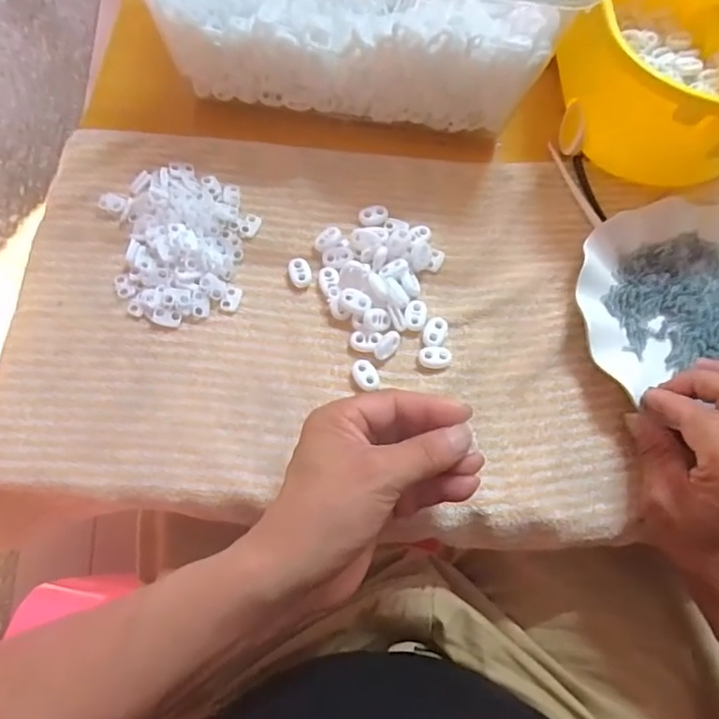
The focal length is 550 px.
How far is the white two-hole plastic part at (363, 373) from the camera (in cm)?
36.8
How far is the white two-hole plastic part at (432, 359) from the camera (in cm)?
37.4
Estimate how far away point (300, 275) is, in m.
0.389
